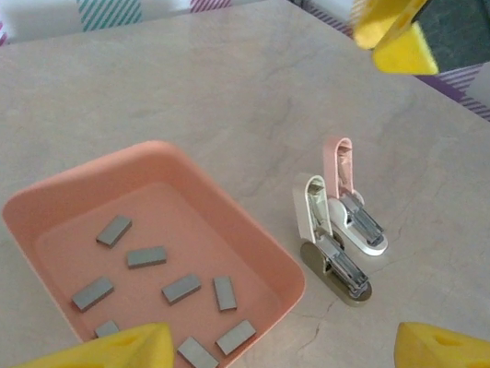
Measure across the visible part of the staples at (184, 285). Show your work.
True size ≈ 2.7 cm
Opposite edges: (165, 297), (198, 278)
Size in pixels = √((198 − 165)² + (297 − 278)²) = 38 px
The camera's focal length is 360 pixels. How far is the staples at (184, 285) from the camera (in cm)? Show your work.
Distance from the camera = focal length × true size ÷ size in pixels = 360 × 2.7 ÷ 38 = 25.6 cm
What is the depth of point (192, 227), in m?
0.301
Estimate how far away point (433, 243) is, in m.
0.349
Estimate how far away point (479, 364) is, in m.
0.069
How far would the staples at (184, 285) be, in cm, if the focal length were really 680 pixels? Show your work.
Distance from the camera = focal length × true size ÷ size in pixels = 680 × 2.7 ÷ 38 = 48.3 cm
